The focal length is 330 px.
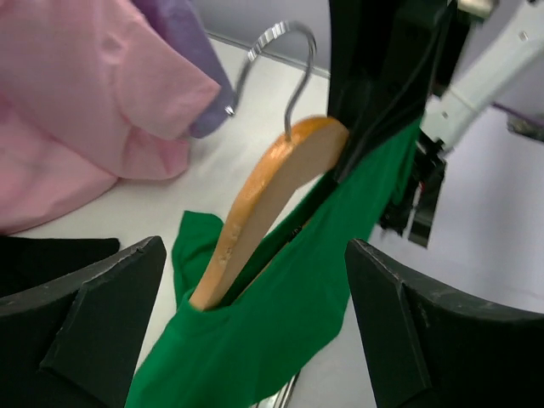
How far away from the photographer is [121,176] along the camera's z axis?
57.5 cm

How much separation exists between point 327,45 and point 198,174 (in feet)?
1.451

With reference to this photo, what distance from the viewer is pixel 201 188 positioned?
613mm

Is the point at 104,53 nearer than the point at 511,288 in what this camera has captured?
Yes

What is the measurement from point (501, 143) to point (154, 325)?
2.526ft

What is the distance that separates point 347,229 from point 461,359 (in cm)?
28.1

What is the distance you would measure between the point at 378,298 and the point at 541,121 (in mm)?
862

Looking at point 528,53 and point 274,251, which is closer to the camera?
point 274,251

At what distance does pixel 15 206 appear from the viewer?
540mm

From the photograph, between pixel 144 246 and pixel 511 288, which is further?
pixel 511 288

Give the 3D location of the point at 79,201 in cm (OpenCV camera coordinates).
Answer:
(-32.1, -1.1, 57.2)

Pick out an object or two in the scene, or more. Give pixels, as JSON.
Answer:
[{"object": "t-shirt", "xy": [289, 314]}, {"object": "hanger", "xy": [263, 195]}]

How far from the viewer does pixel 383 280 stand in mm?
100

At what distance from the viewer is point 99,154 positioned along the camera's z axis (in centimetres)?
53.4

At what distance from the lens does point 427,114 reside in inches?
18.87

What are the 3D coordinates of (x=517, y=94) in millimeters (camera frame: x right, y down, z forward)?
(536, -240, 703)

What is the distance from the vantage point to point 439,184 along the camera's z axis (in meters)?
0.649

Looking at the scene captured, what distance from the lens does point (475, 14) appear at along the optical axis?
16.0 centimetres
